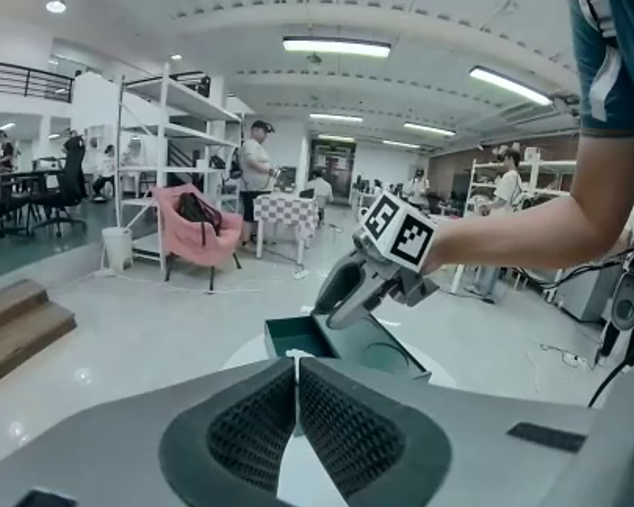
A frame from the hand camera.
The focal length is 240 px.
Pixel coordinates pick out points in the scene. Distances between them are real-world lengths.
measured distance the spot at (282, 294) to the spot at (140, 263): 1.7 m
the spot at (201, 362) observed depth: 1.3 m
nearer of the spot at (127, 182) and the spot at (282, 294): The spot at (282, 294)
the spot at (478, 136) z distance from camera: 5.3 m
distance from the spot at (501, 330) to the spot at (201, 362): 2.7 m
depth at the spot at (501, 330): 2.1 m
